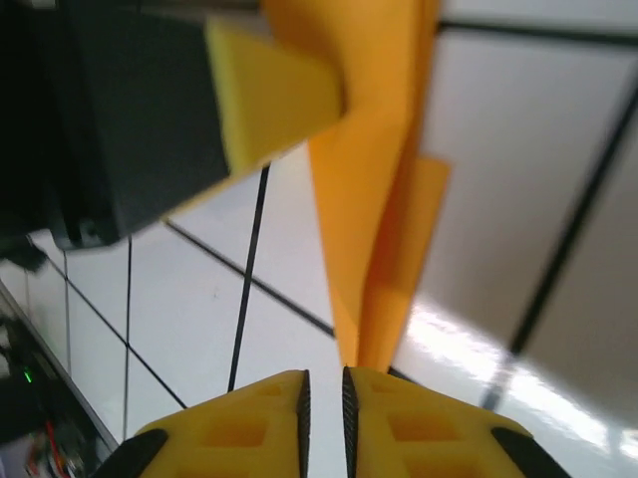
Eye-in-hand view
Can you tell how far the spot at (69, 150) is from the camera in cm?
10.2

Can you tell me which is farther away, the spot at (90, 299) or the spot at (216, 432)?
spot at (90, 299)

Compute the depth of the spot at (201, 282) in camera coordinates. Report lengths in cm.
18.9

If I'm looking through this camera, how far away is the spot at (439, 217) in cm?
10.9

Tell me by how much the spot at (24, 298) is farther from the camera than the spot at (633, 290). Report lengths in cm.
31.6

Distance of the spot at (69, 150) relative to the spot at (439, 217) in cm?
10.1

